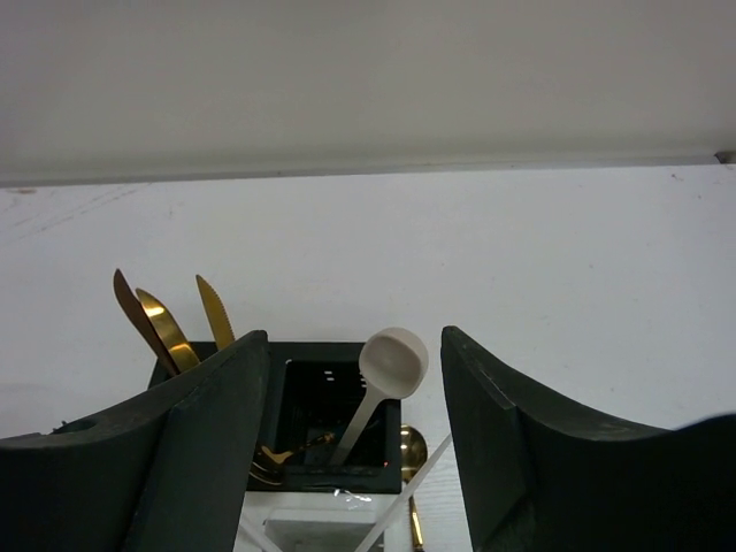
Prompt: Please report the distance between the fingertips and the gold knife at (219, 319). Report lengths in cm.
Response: 20.4 centimeters

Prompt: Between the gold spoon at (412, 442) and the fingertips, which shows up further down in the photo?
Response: the gold spoon at (412, 442)

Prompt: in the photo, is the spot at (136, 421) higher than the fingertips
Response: no

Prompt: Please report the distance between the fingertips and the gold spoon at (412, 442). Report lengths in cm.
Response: 30.0 centimeters

